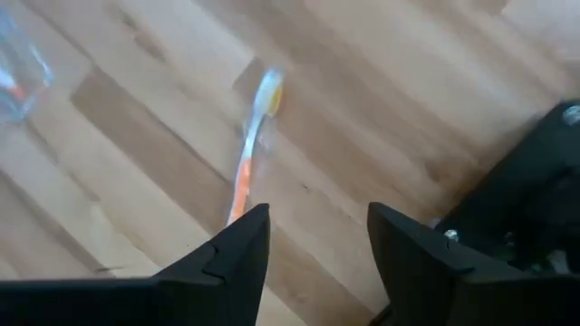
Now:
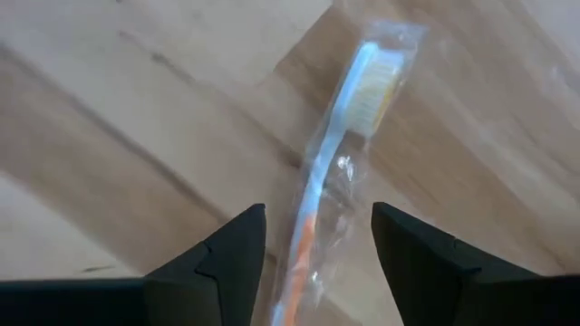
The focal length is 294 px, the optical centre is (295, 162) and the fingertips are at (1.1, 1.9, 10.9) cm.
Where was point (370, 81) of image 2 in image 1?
[268, 90]
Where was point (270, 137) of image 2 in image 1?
[228, 118]
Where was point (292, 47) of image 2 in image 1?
[239, 77]
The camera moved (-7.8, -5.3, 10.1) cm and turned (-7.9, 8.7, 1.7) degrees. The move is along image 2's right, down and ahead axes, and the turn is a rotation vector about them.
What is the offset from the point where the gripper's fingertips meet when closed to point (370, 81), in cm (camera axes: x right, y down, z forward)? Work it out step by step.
Same point in image 1: (268, 90)
Lens distortion: small
With the camera's turn undone = (268, 90) rotated by (7.9, -8.7, -1.7) degrees = (217, 44)
Shift in x = 217 − 370 = -153 px
Pixels from centre = 217 − 295 = -78 px
Depth = (focal length × move right − pixels from centre × move ahead) / shift = (294 × (-7.8) − (-78) × 10.1) / (-153) = (-2293.2 − (-787.8)) / (-153) = -1505.4 / (-153) = 9.8 cm
Right of the camera = (x − centre x) × depth / focal length = (370 − 295) × 9.8 / 294 = 2.5 cm
Down from the camera = (y − centre y) × depth / focal length = (81 − 162) × 9.8 / 294 = -2.7 cm
Offset = (right, down, depth) − fingertips = (2.5, -2.7, 9.8) − (1.1, 1.9, 10.9) = (1.4, -4.6, -1.1) cm
Would closing now pinch that exact spot? no
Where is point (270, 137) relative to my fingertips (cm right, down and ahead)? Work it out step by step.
Same point in image 1: (228, 118)
Lens distortion: small
With the camera's turn undone = (228, 118) rotated by (7.9, -8.7, -1.7) degrees = (174, 75)
Shift in x = 174 − 270 = -96 px
Pixels from centre = 174 − 295 = -121 px
Depth = (focal length × move right − pixels from centre × move ahead) / shift = (294 × (-7.8) − (-121) × 10.1) / (-96) = (-2293.2 − (-1222.1)) / (-96) = -1071.1 / (-96) = 11.2 cm
Right of the camera = (x − centre x) × depth / focal length = (270 − 295) × 11.2 / 294 = -1.0 cm
Down from the camera = (y − centre y) × depth / focal length = (137 − 162) × 11.2 / 294 = -1.0 cm
Offset = (right, down, depth) − fingertips = (-1.0, -1.0, 11.2) − (1.1, 1.9, 10.9) = (-2.1, -2.9, 0.3) cm
Would closing now pinch that exact spot? no
